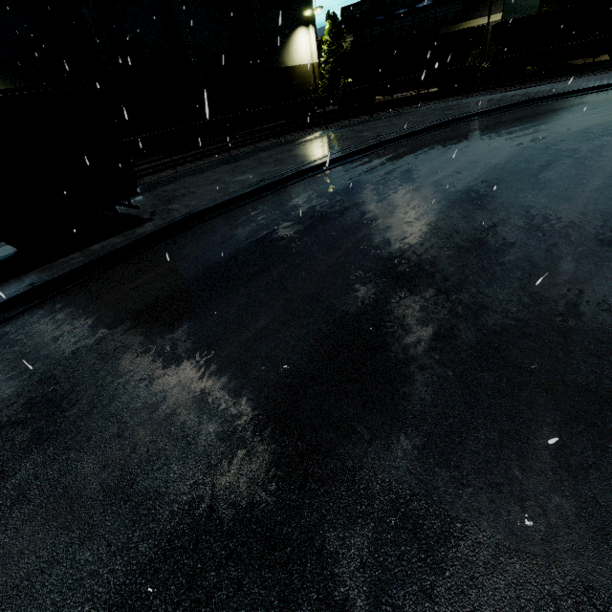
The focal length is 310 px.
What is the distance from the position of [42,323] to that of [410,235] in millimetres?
7801

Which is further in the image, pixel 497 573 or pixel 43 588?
pixel 43 588

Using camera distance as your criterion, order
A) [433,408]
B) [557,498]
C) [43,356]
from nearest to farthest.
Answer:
[557,498], [433,408], [43,356]

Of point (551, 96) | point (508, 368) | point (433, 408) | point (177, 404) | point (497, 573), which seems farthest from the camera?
point (551, 96)

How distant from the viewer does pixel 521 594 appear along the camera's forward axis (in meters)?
2.07

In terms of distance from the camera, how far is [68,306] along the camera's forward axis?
6.56 m

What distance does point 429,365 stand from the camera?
3.74 meters

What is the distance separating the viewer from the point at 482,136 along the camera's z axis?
1306 cm

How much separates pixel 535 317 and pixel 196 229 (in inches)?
338

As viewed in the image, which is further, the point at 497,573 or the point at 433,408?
the point at 433,408

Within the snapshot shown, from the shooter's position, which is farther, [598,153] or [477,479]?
[598,153]

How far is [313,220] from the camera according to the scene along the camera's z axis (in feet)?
27.3

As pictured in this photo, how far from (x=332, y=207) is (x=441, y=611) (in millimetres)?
8473

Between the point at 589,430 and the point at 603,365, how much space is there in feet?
3.16

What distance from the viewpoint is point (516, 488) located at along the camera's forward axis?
2562 mm

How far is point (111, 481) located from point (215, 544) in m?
1.42

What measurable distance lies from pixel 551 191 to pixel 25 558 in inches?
423

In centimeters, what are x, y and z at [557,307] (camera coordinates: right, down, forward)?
(344, 2, 418)

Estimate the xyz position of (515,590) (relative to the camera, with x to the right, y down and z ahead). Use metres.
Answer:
(1.43, 1.94, 2.08)

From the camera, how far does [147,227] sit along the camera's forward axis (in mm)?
9414

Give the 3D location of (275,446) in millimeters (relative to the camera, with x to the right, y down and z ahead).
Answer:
(-316, 1472, 3215)

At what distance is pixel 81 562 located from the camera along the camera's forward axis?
2.64m

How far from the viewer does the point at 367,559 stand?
2344 millimetres
